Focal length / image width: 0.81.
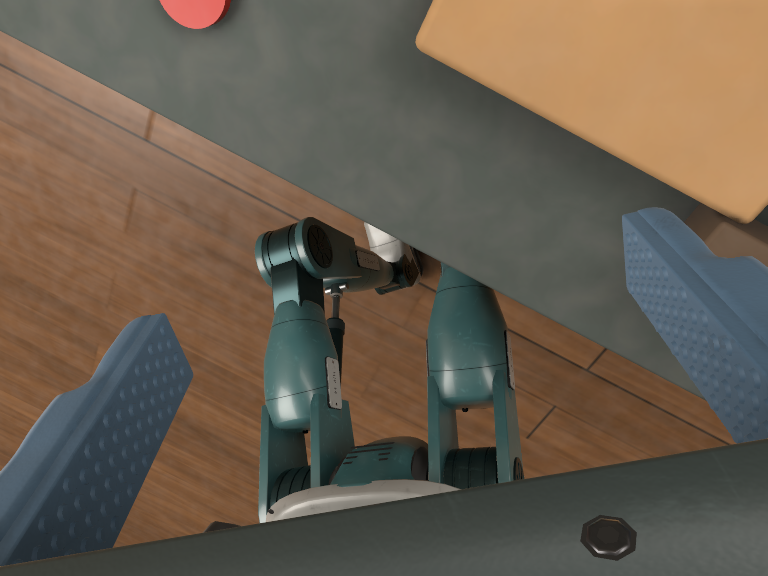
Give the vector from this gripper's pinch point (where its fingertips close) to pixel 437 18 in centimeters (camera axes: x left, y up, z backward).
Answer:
(-3.8, 20.2, -30.8)

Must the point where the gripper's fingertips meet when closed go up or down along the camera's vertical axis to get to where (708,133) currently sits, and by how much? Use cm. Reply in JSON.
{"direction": "up", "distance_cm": 11.7}

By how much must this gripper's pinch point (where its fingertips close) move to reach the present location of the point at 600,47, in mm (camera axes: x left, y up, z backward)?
(-153, 175, -294)

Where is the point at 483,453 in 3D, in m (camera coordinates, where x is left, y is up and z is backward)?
(-0.126, -0.210, -0.791)

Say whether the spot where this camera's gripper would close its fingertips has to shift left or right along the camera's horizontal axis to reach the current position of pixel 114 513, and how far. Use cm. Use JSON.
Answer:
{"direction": "left", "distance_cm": 5.3}

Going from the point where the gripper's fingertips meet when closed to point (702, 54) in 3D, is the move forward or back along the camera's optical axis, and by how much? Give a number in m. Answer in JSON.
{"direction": "forward", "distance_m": 0.282}

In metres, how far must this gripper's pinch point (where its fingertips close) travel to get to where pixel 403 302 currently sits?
1.399

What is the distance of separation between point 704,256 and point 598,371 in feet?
4.924

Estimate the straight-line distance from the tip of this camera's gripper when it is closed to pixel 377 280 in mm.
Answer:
1070

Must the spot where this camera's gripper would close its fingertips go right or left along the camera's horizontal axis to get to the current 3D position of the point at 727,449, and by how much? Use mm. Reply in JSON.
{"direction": "right", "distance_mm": 32}

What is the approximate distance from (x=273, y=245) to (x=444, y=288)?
0.998ft

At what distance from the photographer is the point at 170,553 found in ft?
0.218

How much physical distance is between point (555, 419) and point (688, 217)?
3.867ft

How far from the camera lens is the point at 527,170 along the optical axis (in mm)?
553

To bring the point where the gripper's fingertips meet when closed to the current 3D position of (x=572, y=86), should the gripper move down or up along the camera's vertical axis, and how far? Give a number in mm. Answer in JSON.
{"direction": "up", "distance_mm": 153}

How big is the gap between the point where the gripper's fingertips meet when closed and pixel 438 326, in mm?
695

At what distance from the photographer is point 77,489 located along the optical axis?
0.109m

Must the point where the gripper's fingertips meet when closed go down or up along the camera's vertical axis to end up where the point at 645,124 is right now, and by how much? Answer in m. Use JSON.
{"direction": "up", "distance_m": 0.125}

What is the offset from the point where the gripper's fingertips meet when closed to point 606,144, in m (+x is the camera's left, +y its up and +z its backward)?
(-0.169, 0.113, -0.327)

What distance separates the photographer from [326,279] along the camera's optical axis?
1132mm
